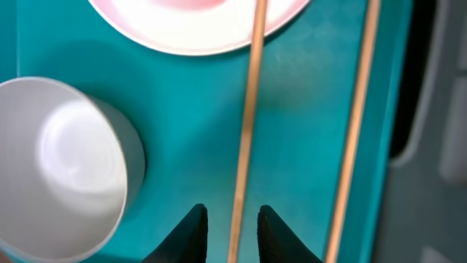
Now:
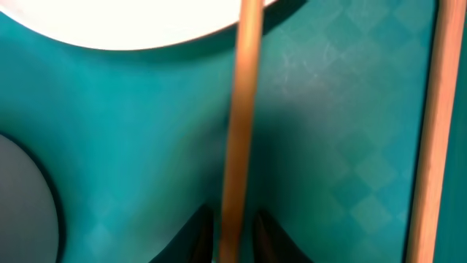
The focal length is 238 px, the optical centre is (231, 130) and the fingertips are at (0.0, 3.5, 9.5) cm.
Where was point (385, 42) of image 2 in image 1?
[334, 50]
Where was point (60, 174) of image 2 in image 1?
[144, 127]
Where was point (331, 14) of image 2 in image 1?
[305, 33]
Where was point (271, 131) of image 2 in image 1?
[269, 102]
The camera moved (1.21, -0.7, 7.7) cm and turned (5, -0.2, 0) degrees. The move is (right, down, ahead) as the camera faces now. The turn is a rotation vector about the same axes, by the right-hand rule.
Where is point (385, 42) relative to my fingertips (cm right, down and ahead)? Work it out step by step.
Same point in image 1: (334, 50)
Lens distortion: small
With the camera's turn undone = (334, 50) rotated by (-5, 0.2, 0) degrees = (332, 72)
Disparity in x = 332 - 385 = -53 px
Pixels from centre = 332 - 231 = 101 px
Depth = (focal length * move right - pixels from centre * move ahead) / disparity = (238 * 1.21 - 101 * 7.7) / (-53) = (287.98 - 777.7) / (-53) = -489.72 / (-53) = 9.2 cm
Right of the camera = (x - centre x) * depth / focal length = (385 - 231) * 9.2 / 238 = 6.0 cm
Down from the camera = (y - centre y) * depth / focal length = (42 - 130) * 9.2 / 238 = -3.4 cm
Offset = (right, down, depth) - fingertips = (6.0, -3.4, 9.2) - (0.0, 3.5, 9.5) = (6.0, -6.9, -0.3) cm
Between the fingers? no
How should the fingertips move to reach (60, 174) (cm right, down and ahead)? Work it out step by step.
Same point in image 1: (144, 127)
Lens distortion: small
With the camera's turn undone = (144, 127) rotated by (-5, 0.2, 0) degrees = (145, 148)
Disparity in x = 145 - 60 = 85 px
Pixels from centre = 145 - 231 = -86 px
Depth = (focal length * move right - pixels from centre * move ahead) / disparity = (238 * 1.21 - (-86) * 7.7) / 85 = (287.98 - (-662.2)) / 85 = 950.18 / 85 = 11.2 cm
Right of the camera: about -8.2 cm
Down from the camera: about 2.1 cm
Offset = (right, down, depth) - fingertips = (-8.2, 2.1, 11.2) - (0.0, 3.5, 9.5) = (-8.2, -1.4, 1.7) cm
Between the fingers? no
